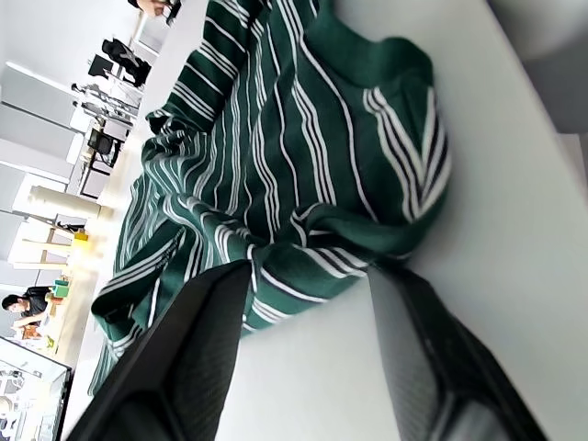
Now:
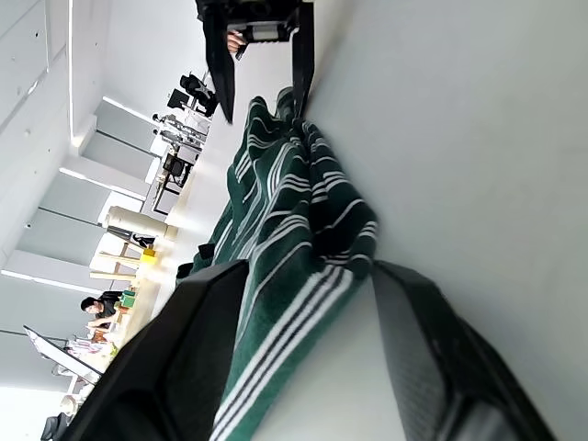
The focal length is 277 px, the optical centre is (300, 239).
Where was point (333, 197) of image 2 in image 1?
moved
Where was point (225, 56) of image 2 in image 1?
moved
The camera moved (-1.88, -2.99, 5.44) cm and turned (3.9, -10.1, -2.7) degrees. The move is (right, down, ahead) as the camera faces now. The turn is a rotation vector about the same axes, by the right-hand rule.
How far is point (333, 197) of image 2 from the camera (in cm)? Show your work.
In image 1: it moved, so can't triangulate
Estimated depth ≈ 13.1 cm
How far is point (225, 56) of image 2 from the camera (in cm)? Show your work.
In image 1: it moved, so can't triangulate
Estimated depth ≈ 22.6 cm
